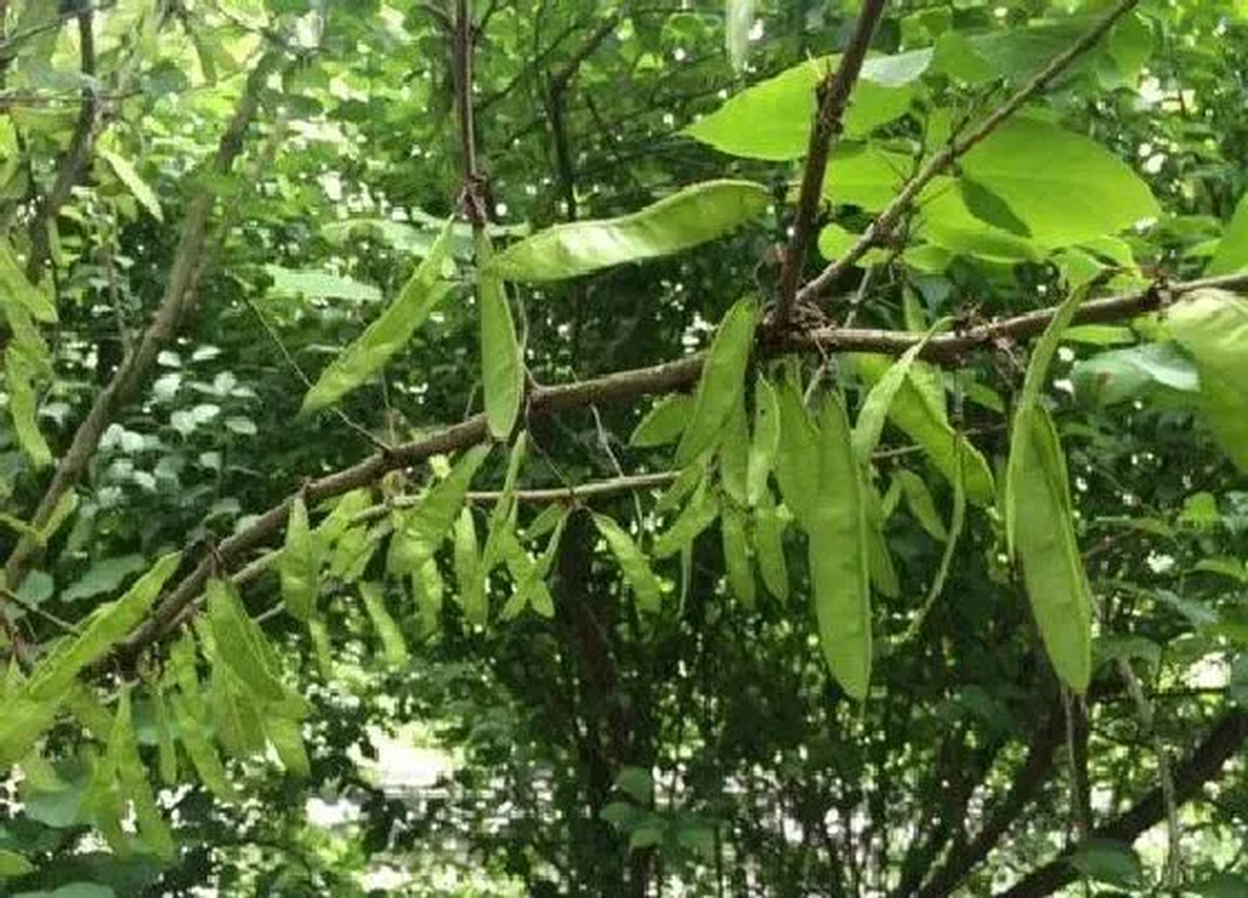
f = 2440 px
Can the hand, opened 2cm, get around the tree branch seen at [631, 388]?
yes
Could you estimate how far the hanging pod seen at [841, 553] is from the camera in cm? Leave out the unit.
61.9
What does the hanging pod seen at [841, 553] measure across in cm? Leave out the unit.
1.5
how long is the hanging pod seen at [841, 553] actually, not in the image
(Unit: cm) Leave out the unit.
7.7
